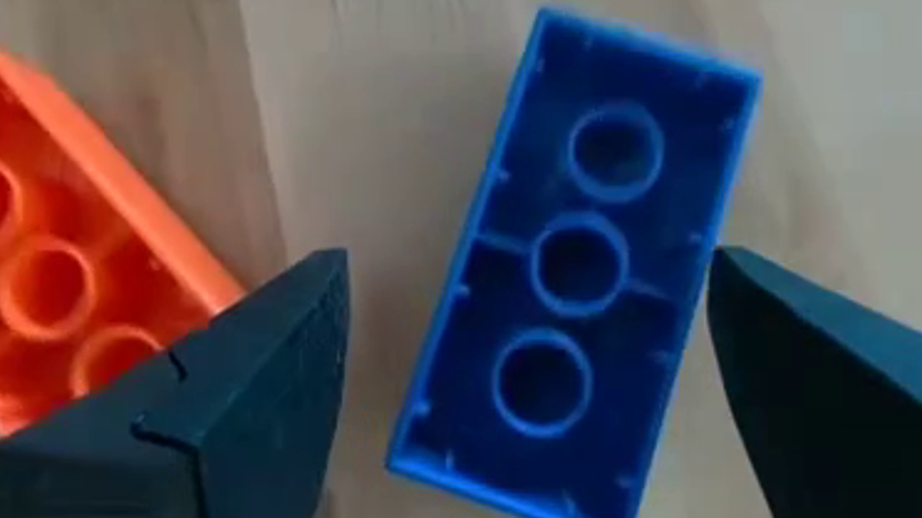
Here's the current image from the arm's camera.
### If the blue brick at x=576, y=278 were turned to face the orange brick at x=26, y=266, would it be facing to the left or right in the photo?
left

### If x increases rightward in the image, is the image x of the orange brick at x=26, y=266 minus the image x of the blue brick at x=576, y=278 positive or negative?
negative

